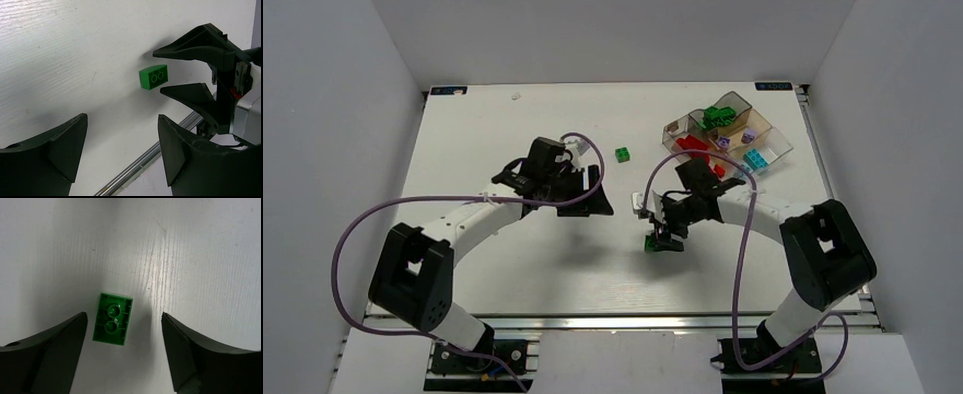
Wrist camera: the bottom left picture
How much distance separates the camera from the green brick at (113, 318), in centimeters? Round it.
16
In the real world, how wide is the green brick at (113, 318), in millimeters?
32
